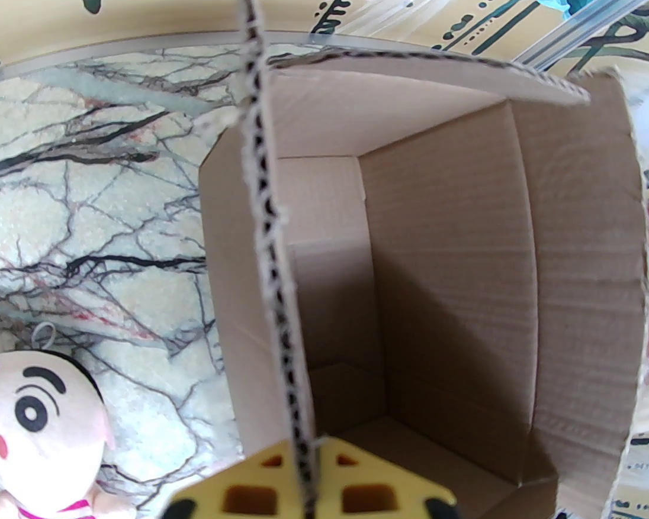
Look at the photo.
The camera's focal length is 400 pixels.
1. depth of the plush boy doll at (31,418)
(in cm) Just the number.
15.5
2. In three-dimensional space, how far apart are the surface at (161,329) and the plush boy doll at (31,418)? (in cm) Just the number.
13.5
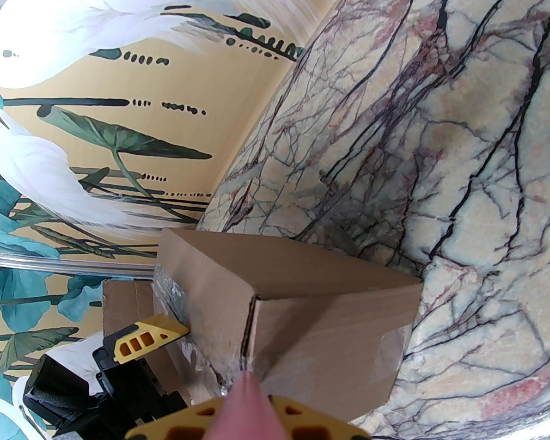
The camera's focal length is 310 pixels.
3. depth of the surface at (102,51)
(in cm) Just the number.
35.5
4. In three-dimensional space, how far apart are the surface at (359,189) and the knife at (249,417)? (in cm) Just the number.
28.0
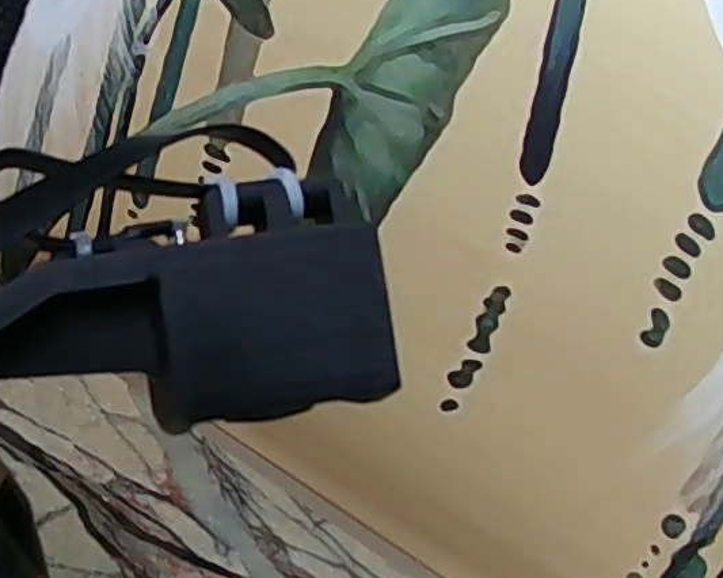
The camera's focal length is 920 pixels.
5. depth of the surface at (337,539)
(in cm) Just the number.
51.1
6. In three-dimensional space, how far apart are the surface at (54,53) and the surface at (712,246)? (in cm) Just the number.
42.8
